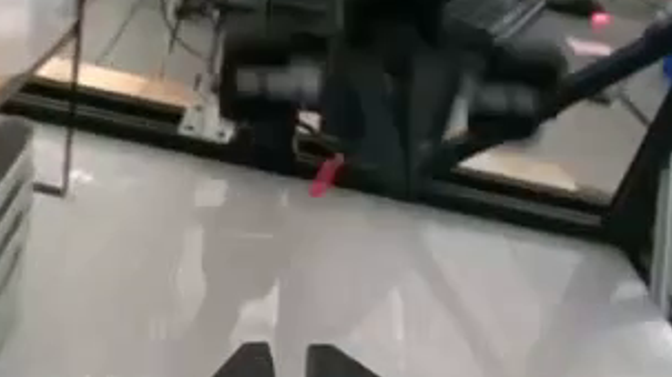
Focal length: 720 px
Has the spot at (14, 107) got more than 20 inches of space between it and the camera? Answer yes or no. Yes.
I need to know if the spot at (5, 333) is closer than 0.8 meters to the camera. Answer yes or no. Yes.
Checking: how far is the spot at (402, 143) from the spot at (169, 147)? About 369 millimeters.
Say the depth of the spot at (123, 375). About 422 millimeters.
